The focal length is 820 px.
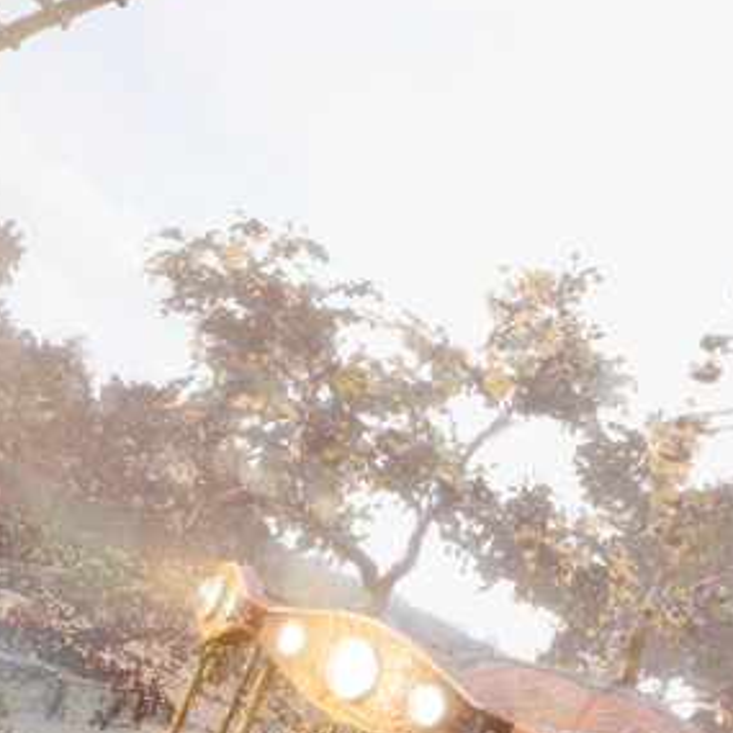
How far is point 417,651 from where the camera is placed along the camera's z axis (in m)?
4.94

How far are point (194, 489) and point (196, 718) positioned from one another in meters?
33.5

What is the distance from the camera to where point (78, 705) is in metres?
21.8

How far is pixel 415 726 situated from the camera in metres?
4.74

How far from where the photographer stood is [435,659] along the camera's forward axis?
496 centimetres

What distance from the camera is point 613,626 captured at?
7797 cm

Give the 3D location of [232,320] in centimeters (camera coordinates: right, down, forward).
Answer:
(-850, -269, 4984)

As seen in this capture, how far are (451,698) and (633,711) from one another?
9.52 ft

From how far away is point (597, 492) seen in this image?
77509 mm

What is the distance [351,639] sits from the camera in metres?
5.17

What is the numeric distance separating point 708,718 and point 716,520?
16104 mm

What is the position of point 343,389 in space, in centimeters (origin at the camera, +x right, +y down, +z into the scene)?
(-198, 171, 5490)

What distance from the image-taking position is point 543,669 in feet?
24.6

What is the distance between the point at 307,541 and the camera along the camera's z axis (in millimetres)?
67695

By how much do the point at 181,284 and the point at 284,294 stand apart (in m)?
7.17

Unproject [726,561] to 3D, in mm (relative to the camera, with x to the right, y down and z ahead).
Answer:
(28679, 16476, 72973)
